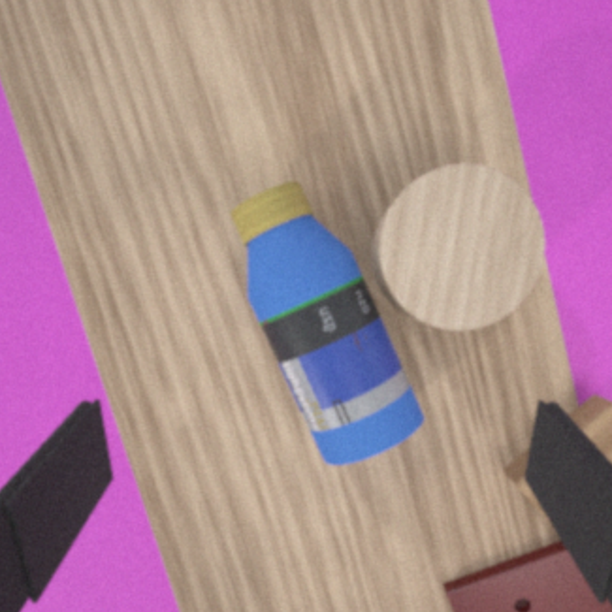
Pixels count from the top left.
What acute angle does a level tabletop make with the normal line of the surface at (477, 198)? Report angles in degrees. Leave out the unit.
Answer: 90
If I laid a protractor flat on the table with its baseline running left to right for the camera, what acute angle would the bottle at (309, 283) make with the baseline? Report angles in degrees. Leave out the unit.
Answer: 65
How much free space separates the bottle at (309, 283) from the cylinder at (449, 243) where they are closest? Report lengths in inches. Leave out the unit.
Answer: 0.2
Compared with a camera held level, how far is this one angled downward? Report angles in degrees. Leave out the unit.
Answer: 86
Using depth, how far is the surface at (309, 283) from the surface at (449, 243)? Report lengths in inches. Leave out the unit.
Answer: 2.1
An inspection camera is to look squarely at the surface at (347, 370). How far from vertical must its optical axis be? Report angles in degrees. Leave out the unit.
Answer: 7
